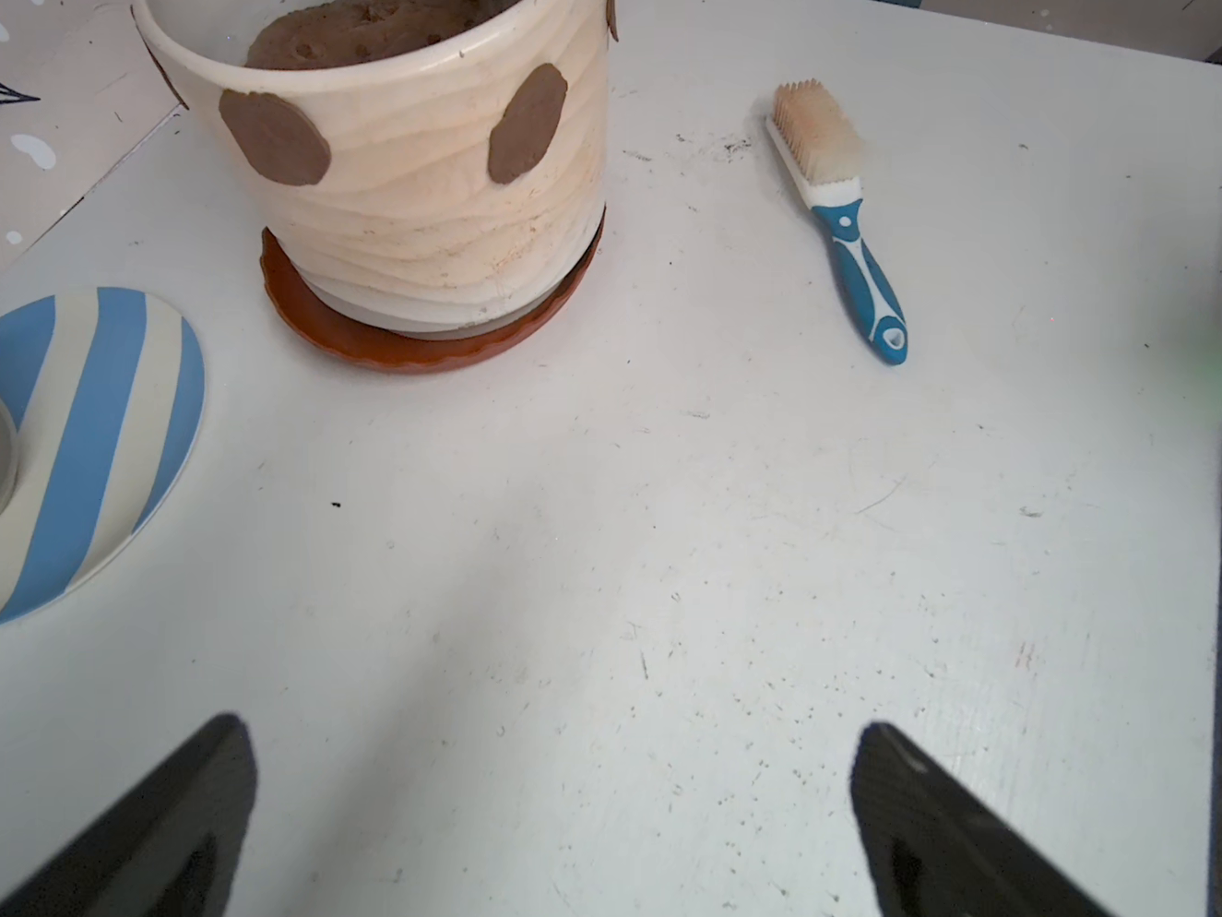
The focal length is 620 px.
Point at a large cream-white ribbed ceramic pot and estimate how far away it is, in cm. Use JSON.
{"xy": [448, 234], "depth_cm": 26.0}
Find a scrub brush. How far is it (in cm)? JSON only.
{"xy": [832, 188], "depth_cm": 37.2}
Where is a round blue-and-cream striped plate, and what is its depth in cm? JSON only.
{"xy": [104, 426], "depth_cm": 36.0}
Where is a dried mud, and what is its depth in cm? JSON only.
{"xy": [374, 30], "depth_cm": 30.5}
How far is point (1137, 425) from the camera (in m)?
0.305
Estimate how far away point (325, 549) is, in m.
0.314
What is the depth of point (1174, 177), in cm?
37.5
